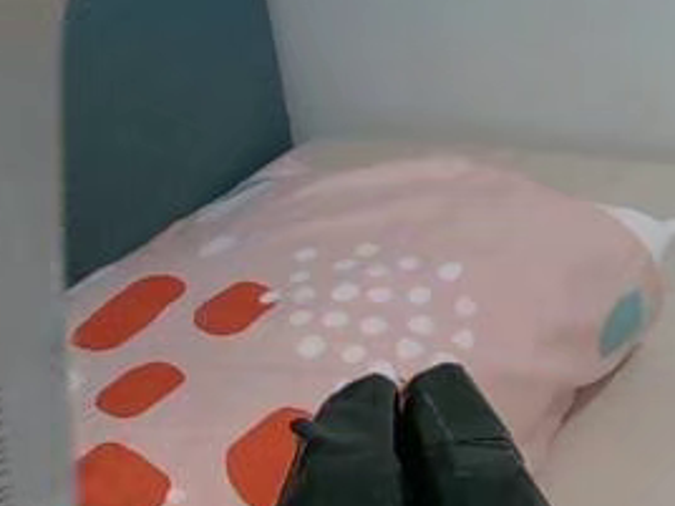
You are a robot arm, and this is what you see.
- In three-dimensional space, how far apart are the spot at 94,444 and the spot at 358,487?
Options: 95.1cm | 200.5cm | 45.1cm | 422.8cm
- 45.1cm
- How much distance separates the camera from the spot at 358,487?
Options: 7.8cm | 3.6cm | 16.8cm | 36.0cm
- 7.8cm
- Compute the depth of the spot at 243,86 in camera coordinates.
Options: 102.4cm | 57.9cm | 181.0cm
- 102.4cm
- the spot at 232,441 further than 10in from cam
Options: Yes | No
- Yes
